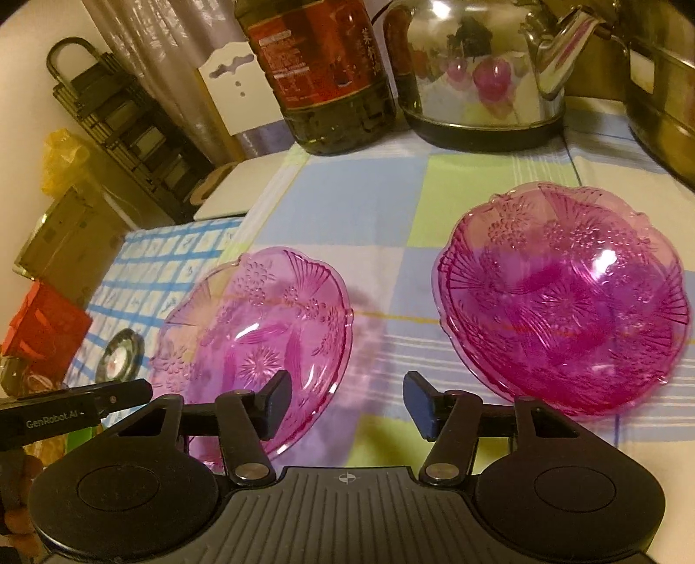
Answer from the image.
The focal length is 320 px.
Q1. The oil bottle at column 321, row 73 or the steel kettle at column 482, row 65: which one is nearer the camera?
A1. steel kettle

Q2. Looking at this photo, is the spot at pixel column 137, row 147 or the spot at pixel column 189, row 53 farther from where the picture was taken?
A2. spot at pixel column 137, row 147

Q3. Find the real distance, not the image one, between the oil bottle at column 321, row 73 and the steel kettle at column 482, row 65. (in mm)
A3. 181

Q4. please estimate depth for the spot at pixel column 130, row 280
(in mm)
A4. 1008

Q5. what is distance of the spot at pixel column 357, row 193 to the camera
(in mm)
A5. 347

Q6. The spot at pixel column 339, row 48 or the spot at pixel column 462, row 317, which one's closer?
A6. spot at pixel column 462, row 317

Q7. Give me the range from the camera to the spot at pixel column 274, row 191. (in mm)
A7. 404

